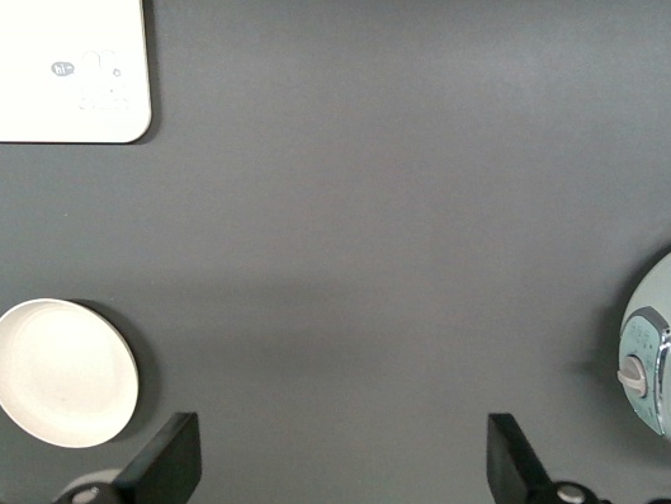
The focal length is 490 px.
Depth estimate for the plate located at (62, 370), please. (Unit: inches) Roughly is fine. 25 in
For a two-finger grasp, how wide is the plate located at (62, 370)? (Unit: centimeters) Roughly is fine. 20 cm
